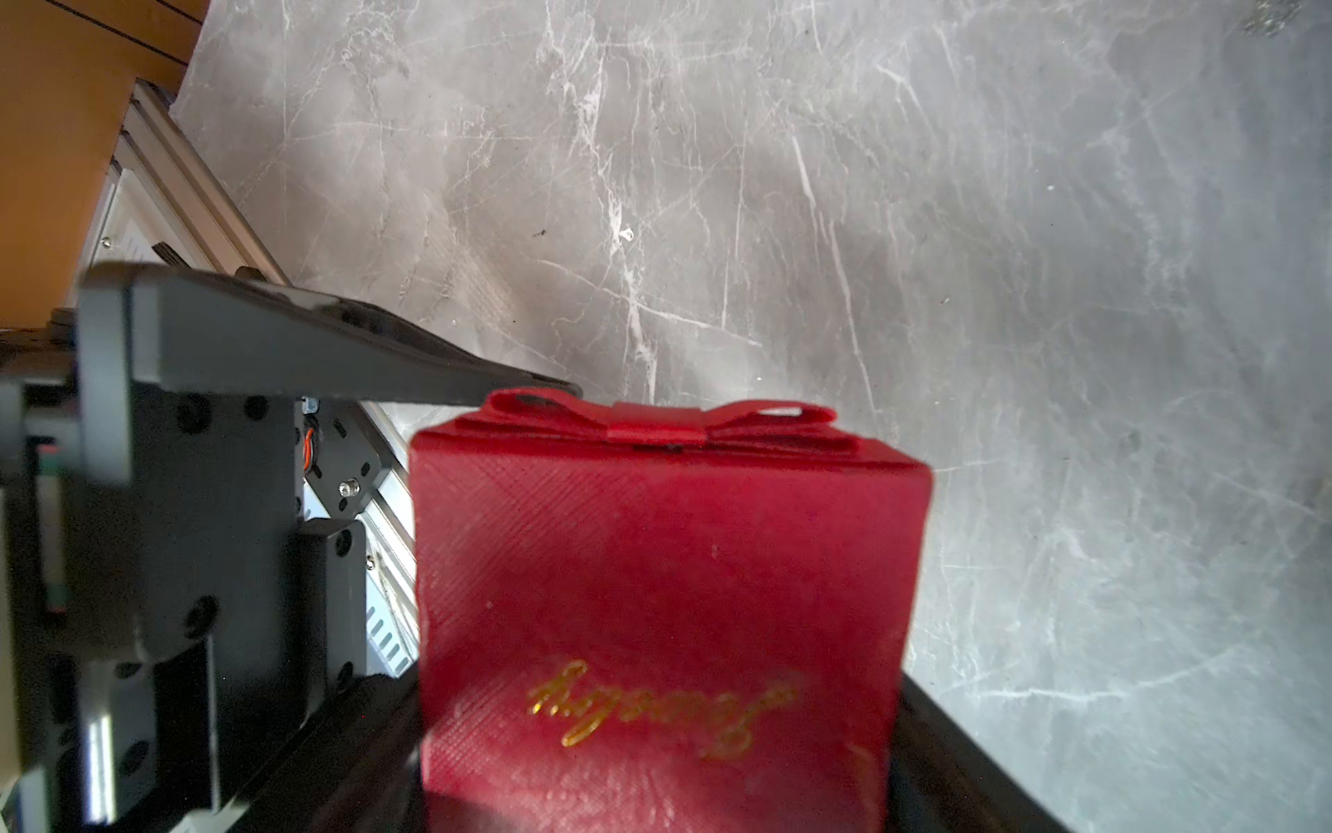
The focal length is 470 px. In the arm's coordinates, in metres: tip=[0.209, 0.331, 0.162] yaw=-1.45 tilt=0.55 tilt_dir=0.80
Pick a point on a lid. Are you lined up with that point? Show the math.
Lid: at (662, 563)
Where the gripper would land: (654, 672)
Gap right in the image ≈ 0.008 m
Gap up in the image ≈ 0.028 m
Image right, in the arm's axes = (cos(yaw), sin(yaw)) = (cos(-1.45), sin(-1.45)) = (0.121, -0.993)
Image up, in the arm's axes = (-sin(yaw), cos(yaw)) = (0.993, 0.121)
Move = gap right × image right + gap up × image up = 0.008 × (0.121, -0.993) + 0.028 × (0.993, 0.121) = (0.029, -0.005) m
Target = tip + move = (0.209, 0.331) + (0.029, -0.005) = (0.238, 0.326) m
Length of the move = √(0.029² + (-0.005)²) = 0.029 m
Lined up (within 0.02 m)? 0.029 ≥ 0.02, so no
